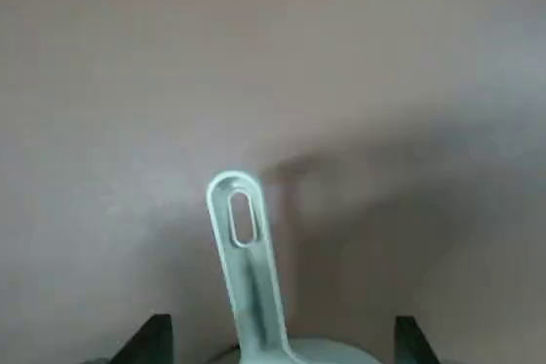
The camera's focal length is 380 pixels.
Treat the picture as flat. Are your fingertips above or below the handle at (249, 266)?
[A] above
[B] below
[B] below

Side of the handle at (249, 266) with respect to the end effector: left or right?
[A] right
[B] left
[B] left

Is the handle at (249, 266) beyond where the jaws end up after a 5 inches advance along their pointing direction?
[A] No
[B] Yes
[A] No

